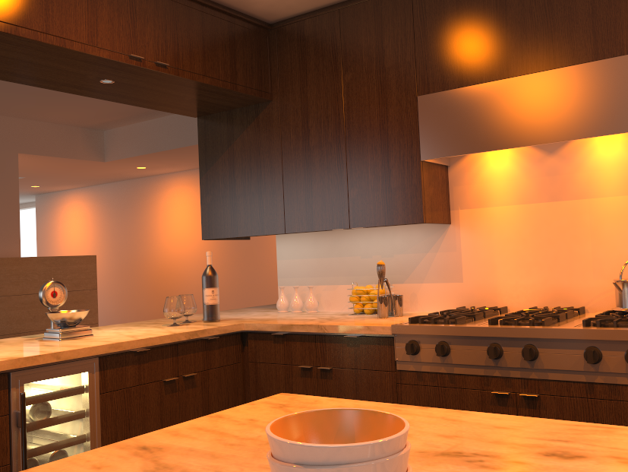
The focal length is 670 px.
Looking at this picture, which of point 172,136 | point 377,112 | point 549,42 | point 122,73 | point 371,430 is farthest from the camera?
point 172,136

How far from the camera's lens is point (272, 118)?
3.83 metres

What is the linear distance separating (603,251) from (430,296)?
910 mm

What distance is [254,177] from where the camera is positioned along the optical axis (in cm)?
391

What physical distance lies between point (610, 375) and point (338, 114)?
6.15 feet

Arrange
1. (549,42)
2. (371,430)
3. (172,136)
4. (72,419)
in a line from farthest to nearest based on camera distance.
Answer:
(172,136)
(549,42)
(72,419)
(371,430)

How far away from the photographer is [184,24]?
10.9ft

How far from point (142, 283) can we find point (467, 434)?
970 cm

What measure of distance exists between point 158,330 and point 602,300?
6.89ft

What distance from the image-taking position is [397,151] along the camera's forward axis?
3344mm

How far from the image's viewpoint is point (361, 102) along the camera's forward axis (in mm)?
3471

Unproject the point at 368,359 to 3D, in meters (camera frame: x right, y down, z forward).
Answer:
(0.25, 0.56, 3.04)

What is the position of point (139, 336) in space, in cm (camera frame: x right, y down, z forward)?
(-78, 45, 306)

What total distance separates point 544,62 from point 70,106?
5.81 m

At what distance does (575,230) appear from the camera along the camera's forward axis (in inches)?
123

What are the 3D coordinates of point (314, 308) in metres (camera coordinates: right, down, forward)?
(0.00, 0.41, 3.87)

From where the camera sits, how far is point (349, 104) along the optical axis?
352 centimetres

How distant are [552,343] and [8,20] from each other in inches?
94.8

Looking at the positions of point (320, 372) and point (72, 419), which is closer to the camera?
point (72, 419)

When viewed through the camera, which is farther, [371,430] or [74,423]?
[74,423]

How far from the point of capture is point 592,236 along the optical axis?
3.08 meters

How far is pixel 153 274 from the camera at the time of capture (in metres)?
10.2

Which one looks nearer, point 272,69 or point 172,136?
point 272,69
